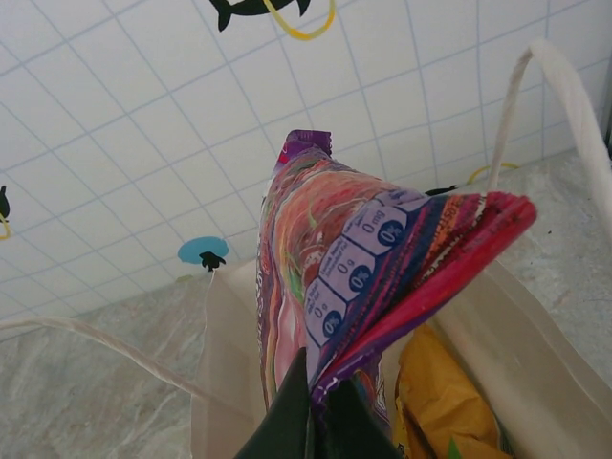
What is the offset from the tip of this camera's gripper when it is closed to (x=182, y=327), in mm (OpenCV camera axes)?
(-197, 114, 475)

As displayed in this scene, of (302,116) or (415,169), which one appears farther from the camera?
(415,169)

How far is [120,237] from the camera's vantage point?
598 millimetres

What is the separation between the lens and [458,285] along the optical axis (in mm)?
71

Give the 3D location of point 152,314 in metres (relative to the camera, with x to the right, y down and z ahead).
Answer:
(-0.260, 0.139, 0.617)

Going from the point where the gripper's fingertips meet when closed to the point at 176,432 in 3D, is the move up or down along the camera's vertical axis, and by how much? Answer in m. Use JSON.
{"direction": "down", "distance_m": 0.213}

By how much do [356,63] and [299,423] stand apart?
44.3cm

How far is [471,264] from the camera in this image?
70mm

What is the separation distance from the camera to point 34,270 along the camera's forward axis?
63.4 cm

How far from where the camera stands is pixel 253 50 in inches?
16.51

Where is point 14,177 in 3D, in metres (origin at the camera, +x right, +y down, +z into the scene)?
(-0.405, -0.072, 0.508)

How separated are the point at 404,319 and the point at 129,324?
2.133ft

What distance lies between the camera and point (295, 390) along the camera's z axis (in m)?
0.069

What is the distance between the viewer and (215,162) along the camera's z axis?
0.516 m

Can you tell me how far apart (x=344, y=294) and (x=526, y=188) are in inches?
20.23

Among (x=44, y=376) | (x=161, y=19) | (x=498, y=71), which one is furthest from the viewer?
(x=44, y=376)

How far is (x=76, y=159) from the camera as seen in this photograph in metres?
0.496

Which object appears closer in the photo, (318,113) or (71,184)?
(318,113)

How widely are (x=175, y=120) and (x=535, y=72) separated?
45.2cm

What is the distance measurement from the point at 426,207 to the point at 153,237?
0.596m

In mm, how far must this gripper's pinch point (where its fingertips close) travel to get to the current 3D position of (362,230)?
40

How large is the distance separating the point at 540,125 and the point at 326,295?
55.5cm

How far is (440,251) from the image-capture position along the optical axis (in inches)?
2.86

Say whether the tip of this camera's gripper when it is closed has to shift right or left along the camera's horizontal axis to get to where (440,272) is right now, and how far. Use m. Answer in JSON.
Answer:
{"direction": "right", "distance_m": 0.023}

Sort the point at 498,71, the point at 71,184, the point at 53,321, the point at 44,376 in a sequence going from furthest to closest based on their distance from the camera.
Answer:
the point at 53,321
the point at 44,376
the point at 71,184
the point at 498,71

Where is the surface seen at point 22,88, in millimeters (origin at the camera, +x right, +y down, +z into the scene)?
(-333, -164, 429)

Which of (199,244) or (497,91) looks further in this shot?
(199,244)
